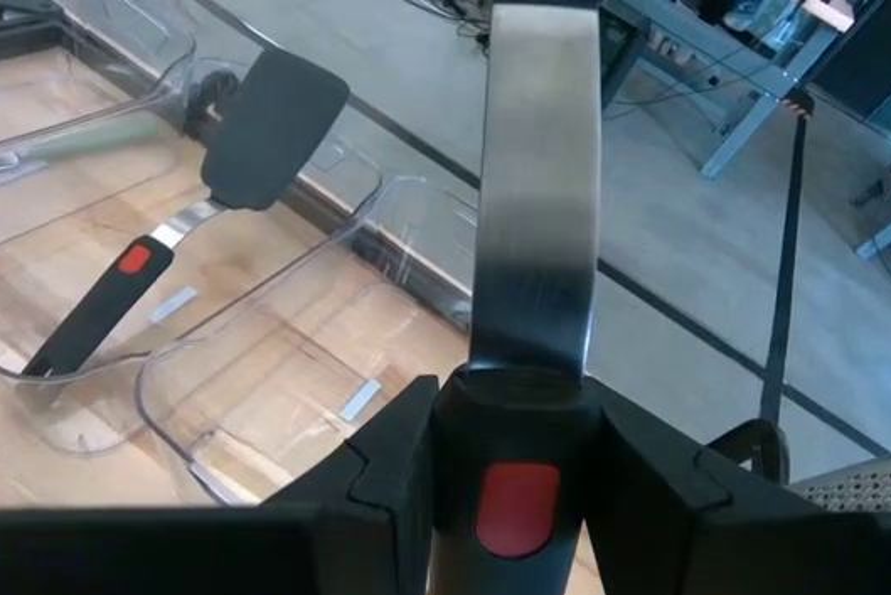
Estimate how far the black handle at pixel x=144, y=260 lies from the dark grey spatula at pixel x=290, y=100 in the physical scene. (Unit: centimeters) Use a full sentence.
Measured in 3D, the distance from the dark grey spatula at pixel x=290, y=100 to the black handle at pixel x=144, y=260 is 15.1 cm.
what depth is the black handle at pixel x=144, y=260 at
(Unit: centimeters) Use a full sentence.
The black handle at pixel x=144, y=260 sits 33.5 cm from the camera.
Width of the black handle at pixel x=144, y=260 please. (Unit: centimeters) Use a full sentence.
Edge to edge, the black handle at pixel x=144, y=260 spans 2.3 cm.
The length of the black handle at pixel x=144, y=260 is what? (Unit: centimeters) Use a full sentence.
In real life, the black handle at pixel x=144, y=260 is about 9.8 cm long.
